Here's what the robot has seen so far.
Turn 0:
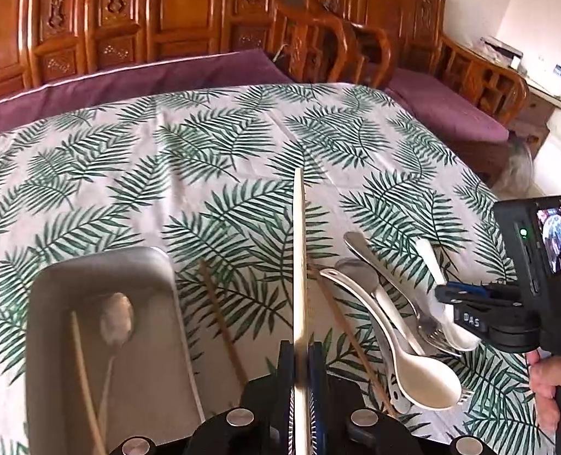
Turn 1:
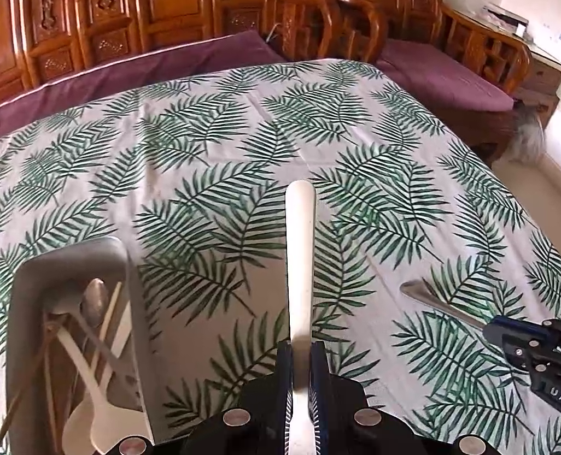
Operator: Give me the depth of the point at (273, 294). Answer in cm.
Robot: 29.7
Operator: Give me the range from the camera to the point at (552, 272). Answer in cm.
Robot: 33.1
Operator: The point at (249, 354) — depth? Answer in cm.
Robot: 25.9
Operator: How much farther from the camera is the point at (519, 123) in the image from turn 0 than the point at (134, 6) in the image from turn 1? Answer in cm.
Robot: 30.7
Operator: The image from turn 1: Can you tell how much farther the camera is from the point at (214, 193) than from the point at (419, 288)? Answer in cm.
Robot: 7.1
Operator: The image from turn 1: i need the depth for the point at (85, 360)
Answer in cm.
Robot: 23.4
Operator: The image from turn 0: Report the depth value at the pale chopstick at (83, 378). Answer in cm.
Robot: 21.3
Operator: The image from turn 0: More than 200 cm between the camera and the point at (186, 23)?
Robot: no
